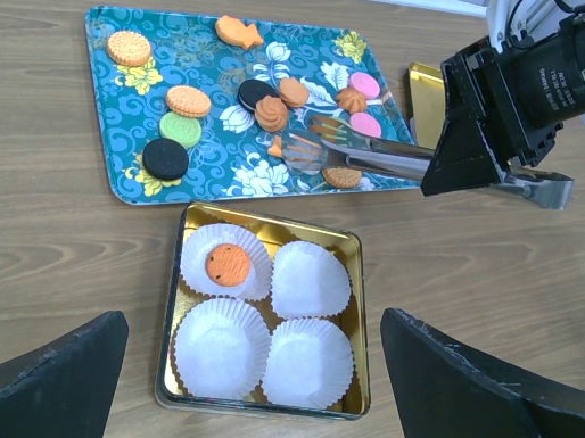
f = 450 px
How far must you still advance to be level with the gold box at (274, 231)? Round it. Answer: 22 cm.
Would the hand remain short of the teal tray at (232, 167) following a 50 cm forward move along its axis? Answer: Nope.
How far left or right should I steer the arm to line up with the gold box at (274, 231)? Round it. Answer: Right: 2 cm.
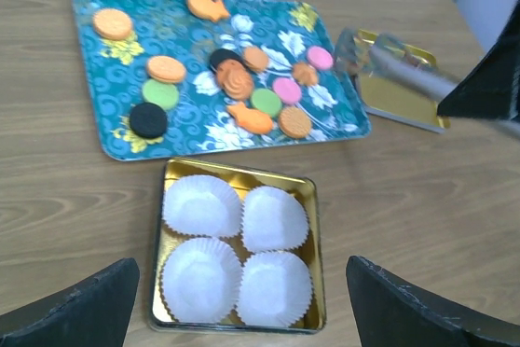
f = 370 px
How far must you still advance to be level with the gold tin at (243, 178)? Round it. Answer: 22 cm.
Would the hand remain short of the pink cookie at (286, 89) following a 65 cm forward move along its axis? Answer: Nope.
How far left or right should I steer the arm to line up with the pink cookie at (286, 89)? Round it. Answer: Right: 6 cm.
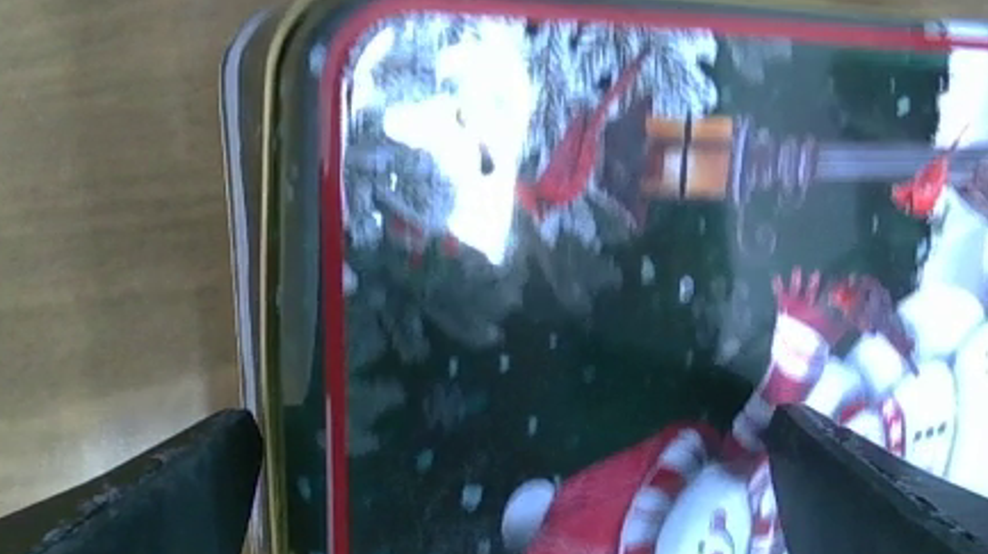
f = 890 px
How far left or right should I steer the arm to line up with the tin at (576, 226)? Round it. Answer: Right: 1 cm.
